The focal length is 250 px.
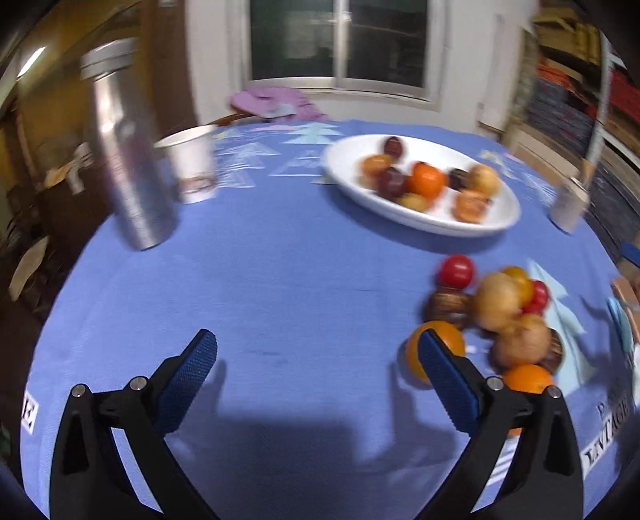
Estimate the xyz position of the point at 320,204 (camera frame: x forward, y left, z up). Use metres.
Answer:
(0.265, -0.004, 0.065)

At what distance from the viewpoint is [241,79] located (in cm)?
107.5

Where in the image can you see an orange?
(412, 352)

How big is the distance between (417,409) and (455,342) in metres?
0.05

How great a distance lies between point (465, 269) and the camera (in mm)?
163

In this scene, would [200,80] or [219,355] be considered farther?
[200,80]

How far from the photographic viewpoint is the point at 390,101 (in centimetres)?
111.4

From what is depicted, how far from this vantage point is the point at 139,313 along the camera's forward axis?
0.536 ft

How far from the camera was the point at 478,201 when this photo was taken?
0.705 feet

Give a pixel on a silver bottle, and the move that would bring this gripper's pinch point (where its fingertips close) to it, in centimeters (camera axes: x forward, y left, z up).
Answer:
(124, 160), offset (2.4, 16.9, 12.6)

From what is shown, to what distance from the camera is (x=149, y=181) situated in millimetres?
187

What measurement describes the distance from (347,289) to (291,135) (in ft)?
1.19

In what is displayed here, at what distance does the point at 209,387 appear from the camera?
0.428 feet

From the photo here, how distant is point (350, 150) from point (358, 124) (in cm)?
21.4

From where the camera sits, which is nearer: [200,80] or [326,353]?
[326,353]

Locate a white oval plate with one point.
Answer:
[352,180]

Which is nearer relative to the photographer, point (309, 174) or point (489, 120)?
point (309, 174)

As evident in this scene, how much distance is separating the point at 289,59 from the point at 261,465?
1.59 m

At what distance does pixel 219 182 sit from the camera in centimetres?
30.9

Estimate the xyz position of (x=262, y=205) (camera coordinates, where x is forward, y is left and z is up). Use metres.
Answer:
(0.266, 0.060, 0.065)

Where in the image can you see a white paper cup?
(192, 164)
